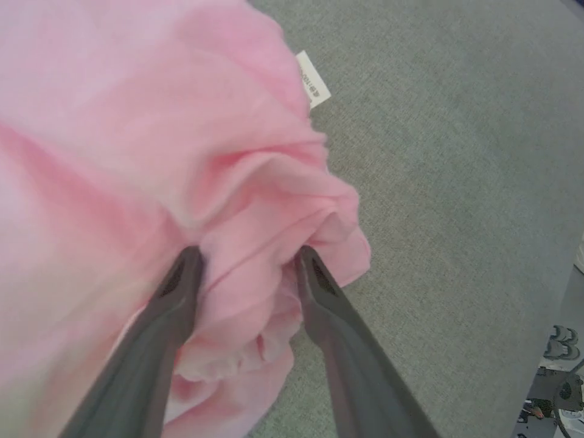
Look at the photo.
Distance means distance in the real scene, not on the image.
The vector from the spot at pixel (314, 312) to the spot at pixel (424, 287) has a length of 10 cm.
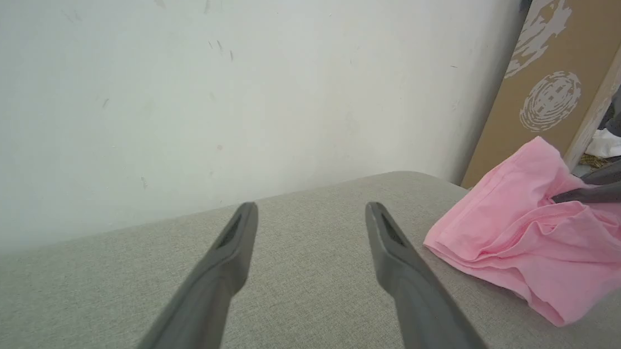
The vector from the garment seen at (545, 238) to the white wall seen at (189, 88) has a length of 49 cm.
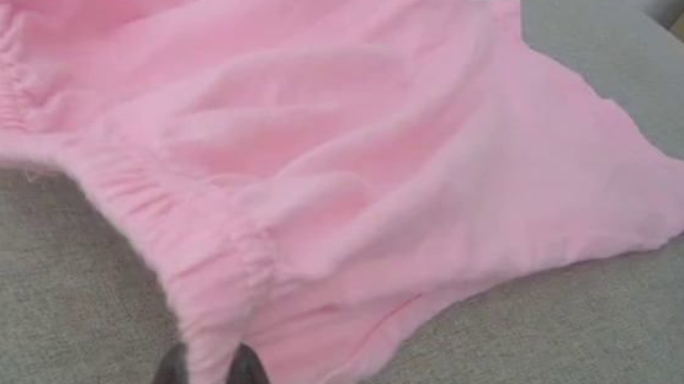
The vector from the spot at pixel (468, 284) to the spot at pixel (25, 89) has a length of 15 cm.
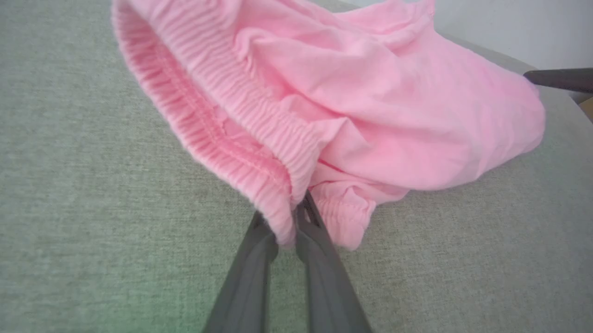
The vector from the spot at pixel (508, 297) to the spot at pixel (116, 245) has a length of 21 cm.
